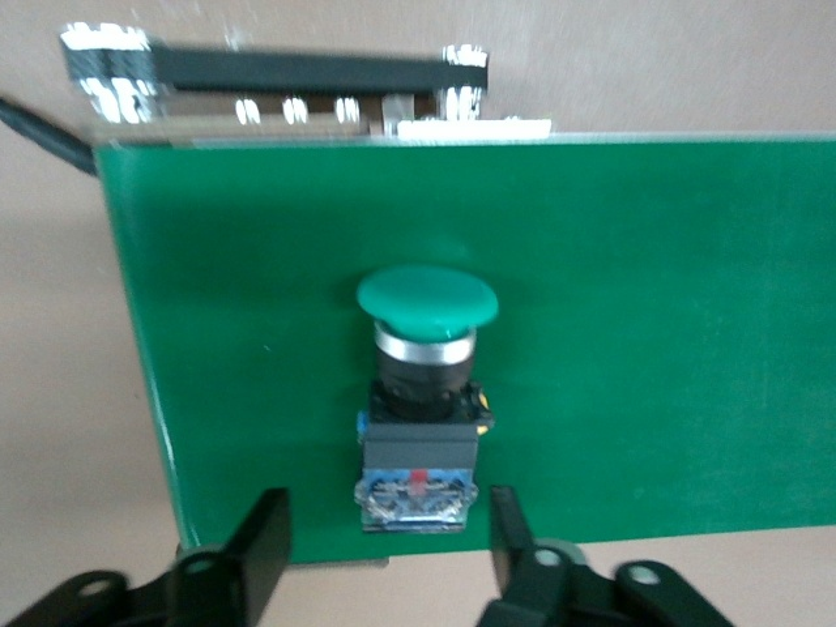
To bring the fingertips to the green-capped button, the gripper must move 1.2 centimetres right, 6.8 centimetres up and 1.6 centimetres back.
